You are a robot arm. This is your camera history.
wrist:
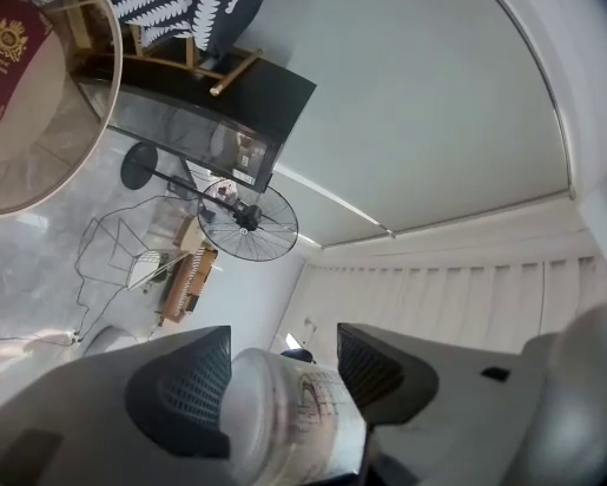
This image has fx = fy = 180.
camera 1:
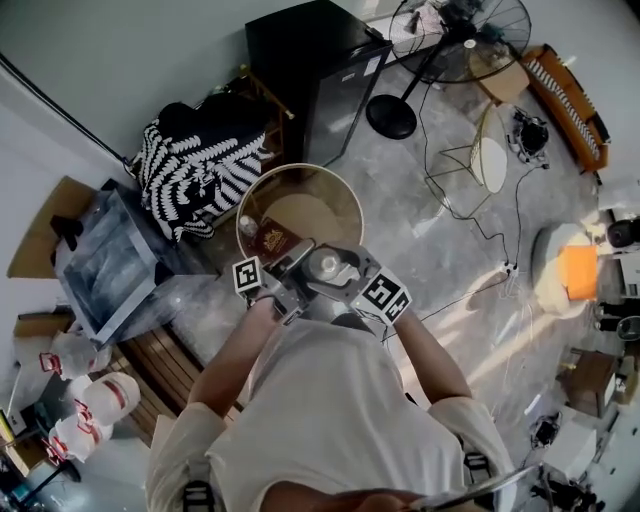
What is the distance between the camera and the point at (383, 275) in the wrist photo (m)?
2.47

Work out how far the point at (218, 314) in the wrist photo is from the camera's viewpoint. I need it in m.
3.81

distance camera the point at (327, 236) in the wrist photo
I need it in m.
3.10

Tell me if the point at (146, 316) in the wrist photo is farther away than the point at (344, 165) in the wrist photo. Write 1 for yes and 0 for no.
1

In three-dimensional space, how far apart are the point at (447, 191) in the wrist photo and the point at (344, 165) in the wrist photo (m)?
0.84

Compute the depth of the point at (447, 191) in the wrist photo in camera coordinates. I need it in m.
1.17

